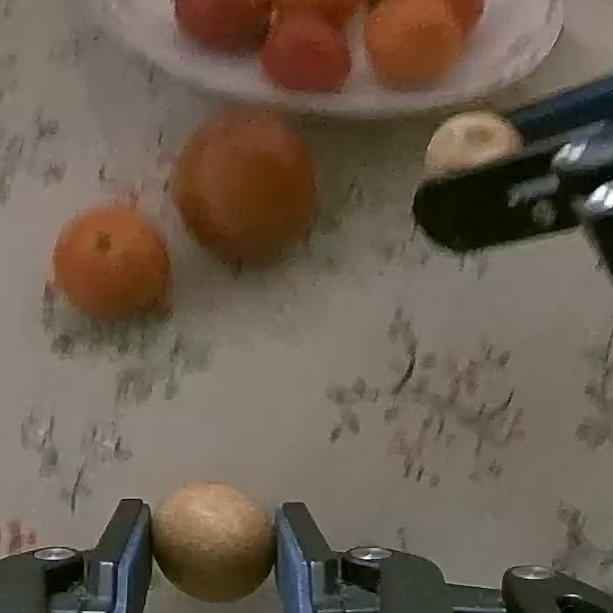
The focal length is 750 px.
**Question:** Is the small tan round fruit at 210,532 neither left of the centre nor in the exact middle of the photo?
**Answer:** no

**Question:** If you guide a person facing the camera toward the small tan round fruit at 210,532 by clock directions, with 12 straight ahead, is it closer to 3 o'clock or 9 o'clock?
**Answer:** 3 o'clock

